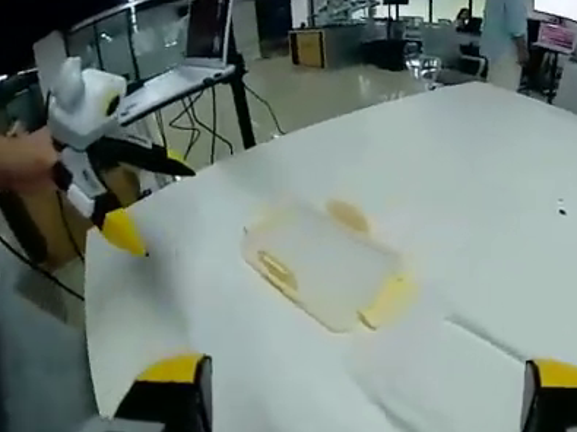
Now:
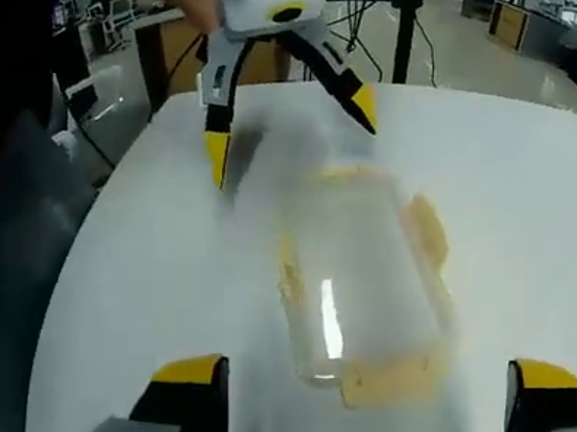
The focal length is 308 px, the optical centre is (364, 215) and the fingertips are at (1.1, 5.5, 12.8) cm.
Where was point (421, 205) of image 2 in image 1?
[336, 205]
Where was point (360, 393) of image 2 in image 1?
[375, 316]
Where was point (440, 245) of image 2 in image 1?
[365, 217]
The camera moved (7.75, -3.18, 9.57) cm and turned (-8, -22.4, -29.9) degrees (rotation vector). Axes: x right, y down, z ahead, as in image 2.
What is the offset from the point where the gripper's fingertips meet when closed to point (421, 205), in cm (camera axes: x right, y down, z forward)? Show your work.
Match in image 1: (336, 205)
Lens distortion: small
With the camera's turn undone = (336, 205) rotated by (8, 22.4, 29.9) degrees = (476, 180)
Shift in x = 476 - 421 = 55 px
Pixels from centre = 476 - 364 = 112 px
Depth = (focal length * move right - pixels from centre * move ahead) / shift = (308 * 7.75 - 112 * 9.57) / 55 = (2387 - 1071.84) / 55 = 1315.16 / 55 = 23.9 cm
Right of the camera = (x - centre x) * depth / focal length = (421 - 364) * 23.9 / 308 = 4.4 cm
Down from the camera = (y - centre y) * depth / focal length = (205 - 215) * 23.9 / 308 = -0.8 cm
From the fingertips = (right, down, depth) - fingertips = (4.4, -0.8, 23.9) - (1.1, 5.5, 12.8) = (3.3, -6.3, 11.1) cm
If I closed now, would that point be between the fingertips? no
